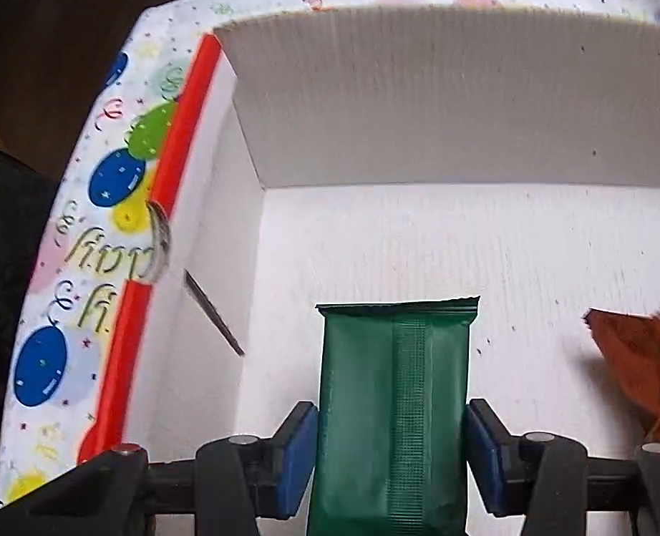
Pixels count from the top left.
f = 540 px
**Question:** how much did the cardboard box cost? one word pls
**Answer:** Unknown

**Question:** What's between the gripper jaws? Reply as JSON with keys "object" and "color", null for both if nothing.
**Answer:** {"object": "packet", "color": "green"}

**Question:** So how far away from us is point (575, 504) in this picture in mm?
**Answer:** 71

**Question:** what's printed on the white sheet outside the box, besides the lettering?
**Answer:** Colorful balloons and curly streamers

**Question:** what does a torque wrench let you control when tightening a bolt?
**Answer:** The tightening torque applied

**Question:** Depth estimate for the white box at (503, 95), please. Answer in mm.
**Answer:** 230

